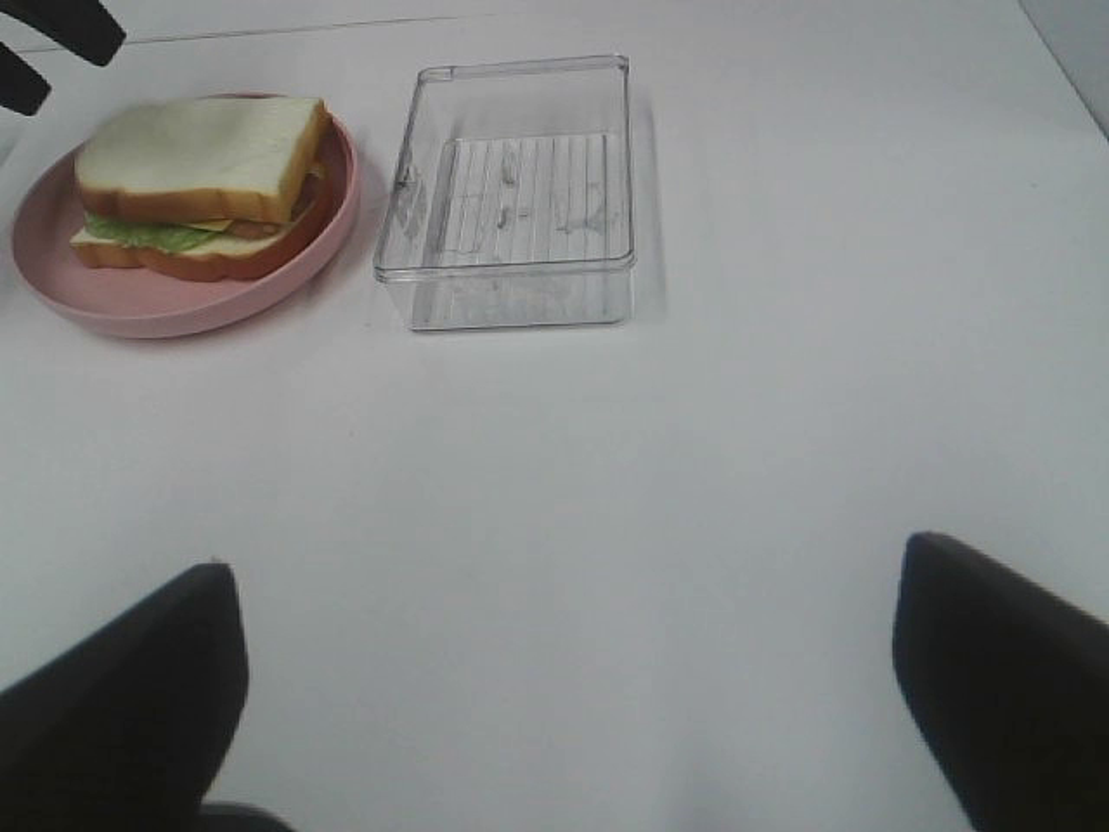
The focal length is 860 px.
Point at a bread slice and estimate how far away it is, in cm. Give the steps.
Position in the image: (191, 160)
Edge pixels: (77, 160), (311, 160)
Size in the image = 311 - 77 = 234 px
True size ≈ 13.8 cm
Depth = focal length * true size / size in the image = 860 * 13.8 / 234 = 50.7 cm
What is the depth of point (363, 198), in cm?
54.5
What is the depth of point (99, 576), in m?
0.389
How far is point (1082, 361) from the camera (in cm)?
41.2
